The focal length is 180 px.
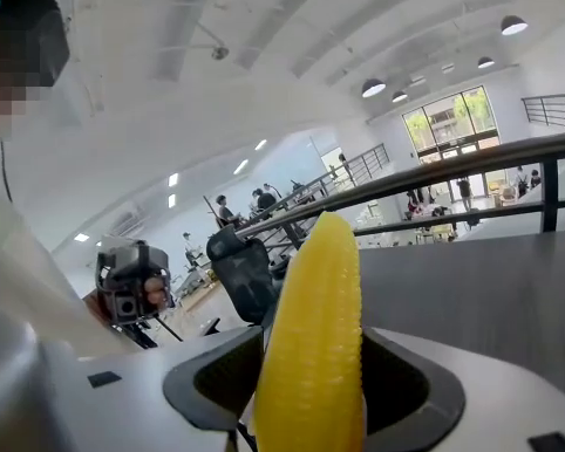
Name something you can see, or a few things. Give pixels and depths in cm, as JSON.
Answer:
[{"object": "corn cob", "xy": [312, 360], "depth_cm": 5.8}]

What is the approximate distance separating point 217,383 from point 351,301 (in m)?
0.068

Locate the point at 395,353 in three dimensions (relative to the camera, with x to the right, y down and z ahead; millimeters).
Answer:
(41, 47, 47)

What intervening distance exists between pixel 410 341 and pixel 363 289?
561mm

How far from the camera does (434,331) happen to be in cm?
26.8

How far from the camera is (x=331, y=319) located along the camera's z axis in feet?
0.226

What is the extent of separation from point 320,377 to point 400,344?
0.115ft

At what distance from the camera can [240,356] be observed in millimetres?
65

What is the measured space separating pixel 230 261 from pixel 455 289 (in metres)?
1.237

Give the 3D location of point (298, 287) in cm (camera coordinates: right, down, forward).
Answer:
(0.7, 2.9, 8.0)

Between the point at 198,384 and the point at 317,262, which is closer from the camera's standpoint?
the point at 198,384

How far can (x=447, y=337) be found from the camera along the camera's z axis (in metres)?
0.236

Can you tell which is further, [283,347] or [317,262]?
[317,262]

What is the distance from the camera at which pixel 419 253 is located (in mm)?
516

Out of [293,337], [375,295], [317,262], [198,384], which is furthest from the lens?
[375,295]

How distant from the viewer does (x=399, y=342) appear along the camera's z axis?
5.3cm

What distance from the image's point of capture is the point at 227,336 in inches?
2.84

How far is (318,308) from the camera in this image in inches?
2.84
